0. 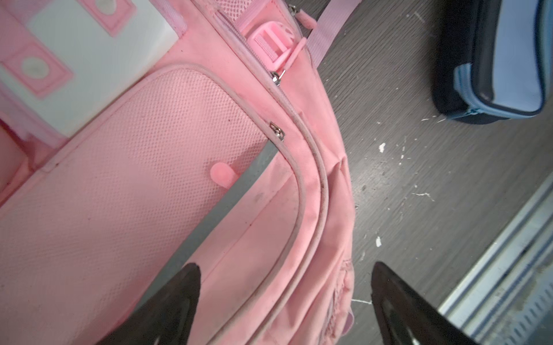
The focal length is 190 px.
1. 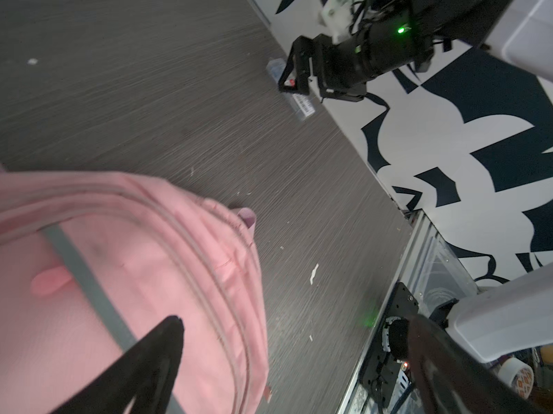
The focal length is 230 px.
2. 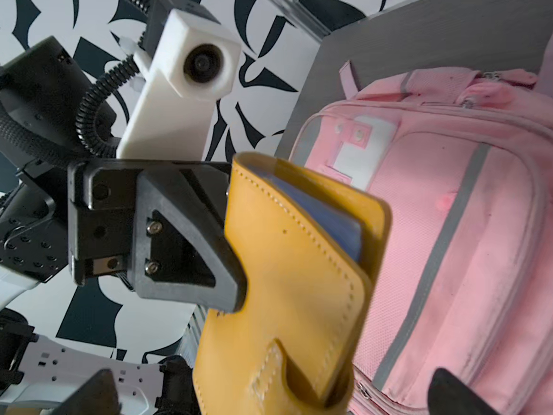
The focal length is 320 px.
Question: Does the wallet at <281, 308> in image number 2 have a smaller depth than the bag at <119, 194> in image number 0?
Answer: Yes.

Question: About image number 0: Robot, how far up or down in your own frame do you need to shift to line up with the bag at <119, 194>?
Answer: Up by 1.4 cm.

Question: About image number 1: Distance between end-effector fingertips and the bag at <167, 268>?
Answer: 15.7 cm.

